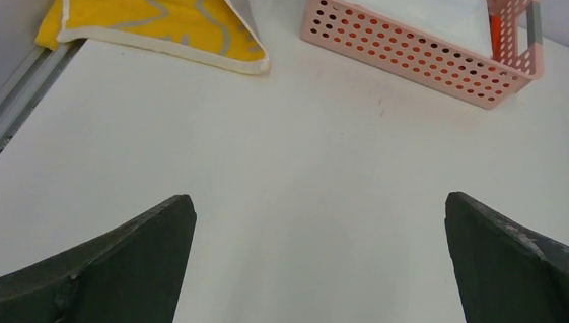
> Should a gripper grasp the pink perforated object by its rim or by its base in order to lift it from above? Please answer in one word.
Rim
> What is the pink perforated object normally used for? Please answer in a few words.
Holding and organising items
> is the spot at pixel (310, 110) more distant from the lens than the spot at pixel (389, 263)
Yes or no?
Yes.
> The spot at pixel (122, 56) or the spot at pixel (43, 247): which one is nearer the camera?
The spot at pixel (43, 247).
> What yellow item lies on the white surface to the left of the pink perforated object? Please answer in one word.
Cloth
